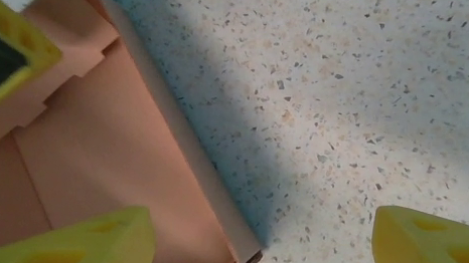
sensor-to-box at (95, 138) distance: 21.6 cm
sideways move to the box at (95, 138): left 9.1 cm
